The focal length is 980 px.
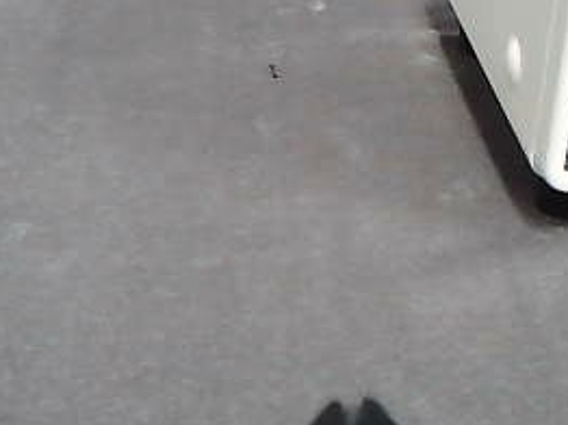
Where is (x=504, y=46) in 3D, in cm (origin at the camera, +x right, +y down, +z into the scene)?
(8.4, -6.4, 37.1)

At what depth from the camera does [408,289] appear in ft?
1.097

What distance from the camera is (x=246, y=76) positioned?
0.468m

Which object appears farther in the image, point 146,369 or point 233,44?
point 233,44

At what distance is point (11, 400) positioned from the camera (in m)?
0.295

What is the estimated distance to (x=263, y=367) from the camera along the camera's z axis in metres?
0.304

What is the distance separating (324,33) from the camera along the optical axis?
0.509m

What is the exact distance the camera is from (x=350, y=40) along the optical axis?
0.504 m

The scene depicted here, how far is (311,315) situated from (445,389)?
0.053 meters

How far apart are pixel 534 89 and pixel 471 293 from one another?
0.074 m

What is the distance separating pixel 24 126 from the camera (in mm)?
429

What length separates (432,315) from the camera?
1.057 ft

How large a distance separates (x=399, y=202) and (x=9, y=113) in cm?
17.9

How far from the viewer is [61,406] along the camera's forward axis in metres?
0.293

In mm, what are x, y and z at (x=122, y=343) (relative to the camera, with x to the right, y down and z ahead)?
(-50, 41, 314)

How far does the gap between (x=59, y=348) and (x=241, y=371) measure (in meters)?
0.058

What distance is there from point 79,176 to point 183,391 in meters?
0.131

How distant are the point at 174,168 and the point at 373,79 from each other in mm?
118

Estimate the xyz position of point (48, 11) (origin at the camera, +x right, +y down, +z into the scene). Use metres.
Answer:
(-0.125, -0.107, 0.533)
